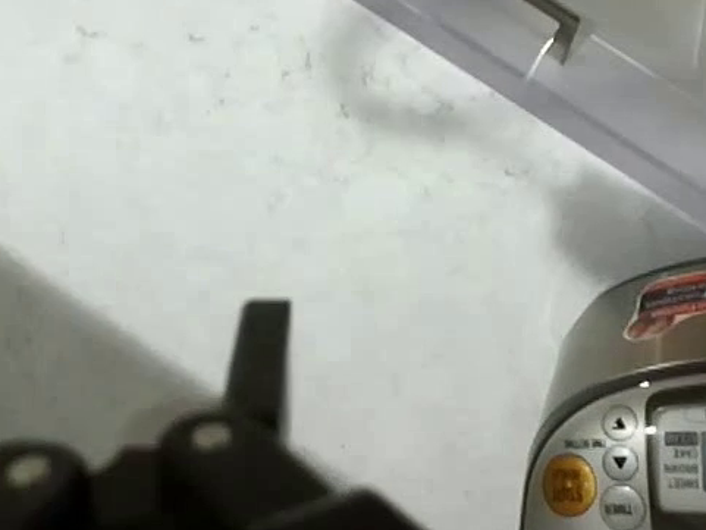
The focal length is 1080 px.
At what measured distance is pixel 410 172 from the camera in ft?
1.975

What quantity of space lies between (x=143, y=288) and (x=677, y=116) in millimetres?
366

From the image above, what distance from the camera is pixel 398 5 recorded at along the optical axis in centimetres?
59.3

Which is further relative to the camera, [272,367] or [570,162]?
[570,162]

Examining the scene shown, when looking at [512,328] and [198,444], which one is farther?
[512,328]

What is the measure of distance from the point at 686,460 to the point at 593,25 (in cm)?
44.0

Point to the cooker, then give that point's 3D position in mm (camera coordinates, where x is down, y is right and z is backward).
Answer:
[665,335], at (30, 136, -471)

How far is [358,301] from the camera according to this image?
654 mm

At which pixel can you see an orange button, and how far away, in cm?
(568, 483), 45.7 cm

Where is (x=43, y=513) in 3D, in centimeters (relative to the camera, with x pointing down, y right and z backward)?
(2.4, -3.0, -10.4)

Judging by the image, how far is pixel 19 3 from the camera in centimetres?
63.4

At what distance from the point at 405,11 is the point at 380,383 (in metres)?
0.232

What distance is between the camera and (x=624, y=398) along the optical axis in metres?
0.451

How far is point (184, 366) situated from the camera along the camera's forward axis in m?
0.722

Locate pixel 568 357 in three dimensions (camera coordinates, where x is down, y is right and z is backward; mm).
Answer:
(43, 100, -502)

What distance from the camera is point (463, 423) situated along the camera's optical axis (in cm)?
67.1

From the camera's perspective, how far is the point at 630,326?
490 mm

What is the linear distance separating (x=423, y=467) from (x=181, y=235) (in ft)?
0.704
